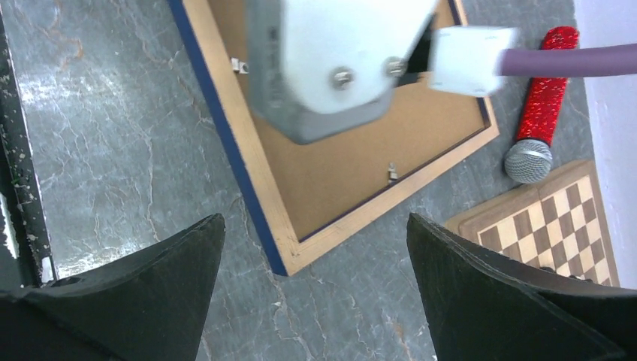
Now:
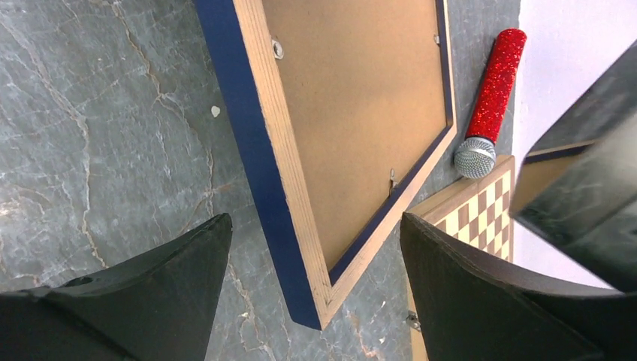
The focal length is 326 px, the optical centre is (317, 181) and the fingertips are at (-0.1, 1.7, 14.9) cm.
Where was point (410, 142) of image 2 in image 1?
[419, 140]
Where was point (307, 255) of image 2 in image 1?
[269, 212]
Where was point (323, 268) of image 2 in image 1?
[288, 224]
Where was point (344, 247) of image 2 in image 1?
[325, 221]
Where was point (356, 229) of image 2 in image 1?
[341, 208]
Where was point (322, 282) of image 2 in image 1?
[287, 236]
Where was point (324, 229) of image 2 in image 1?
[300, 202]
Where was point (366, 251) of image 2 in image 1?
[345, 223]
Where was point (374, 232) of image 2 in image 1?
[358, 209]
